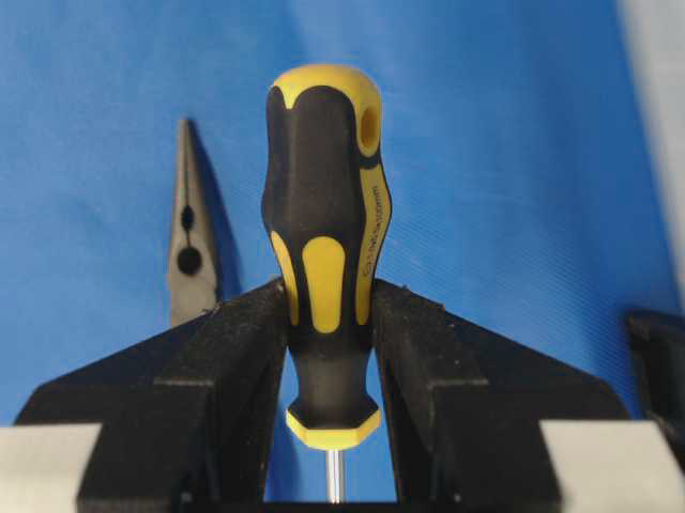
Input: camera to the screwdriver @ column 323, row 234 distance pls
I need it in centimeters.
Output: I'd say 12.2 centimetres.
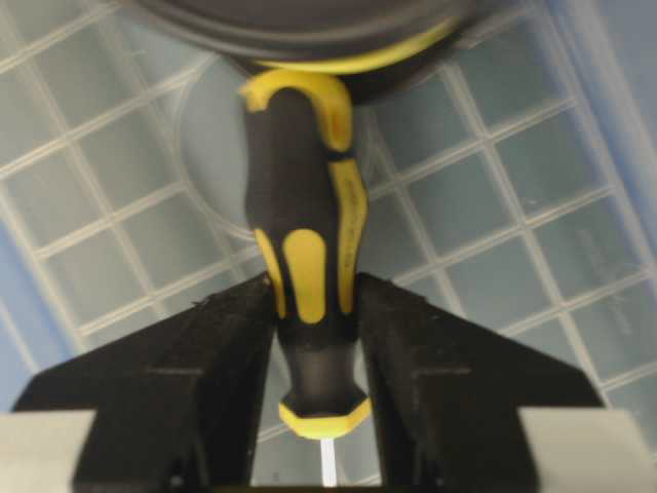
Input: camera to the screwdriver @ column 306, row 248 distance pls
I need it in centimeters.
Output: I'd say 12.9 centimetres.
